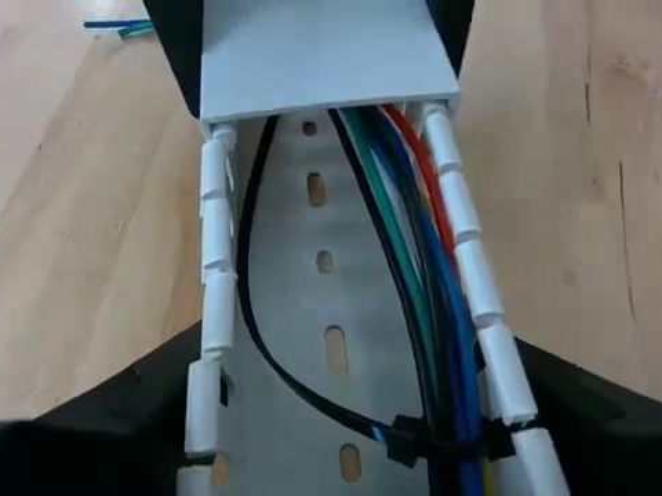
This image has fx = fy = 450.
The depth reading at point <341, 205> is 5.7 inches.
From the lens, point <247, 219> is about 5.6 inches away.
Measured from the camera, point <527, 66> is 7.2 inches away.
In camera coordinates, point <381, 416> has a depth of 4.6 inches.
